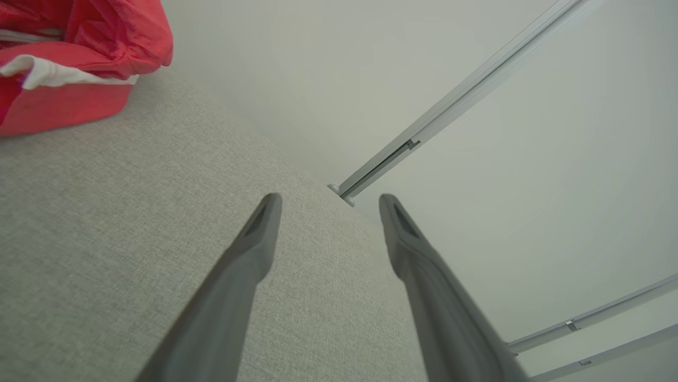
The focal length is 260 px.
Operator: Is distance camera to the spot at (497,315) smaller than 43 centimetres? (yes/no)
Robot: no
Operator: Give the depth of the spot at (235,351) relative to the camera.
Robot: roughly 6.4 centimetres
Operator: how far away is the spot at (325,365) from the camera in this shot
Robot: roughly 22.8 centimetres
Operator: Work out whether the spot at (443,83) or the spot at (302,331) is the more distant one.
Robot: the spot at (443,83)
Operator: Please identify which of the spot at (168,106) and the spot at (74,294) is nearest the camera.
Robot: the spot at (74,294)
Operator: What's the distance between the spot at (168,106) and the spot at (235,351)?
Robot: roughly 31.4 centimetres
